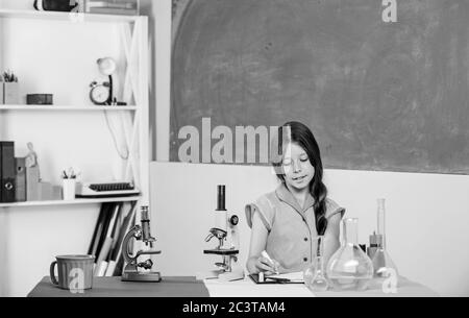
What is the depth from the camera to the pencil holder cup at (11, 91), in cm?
403.9
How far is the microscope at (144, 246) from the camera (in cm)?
257.6
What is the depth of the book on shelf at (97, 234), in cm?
435.5
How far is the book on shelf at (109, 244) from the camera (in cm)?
430.1
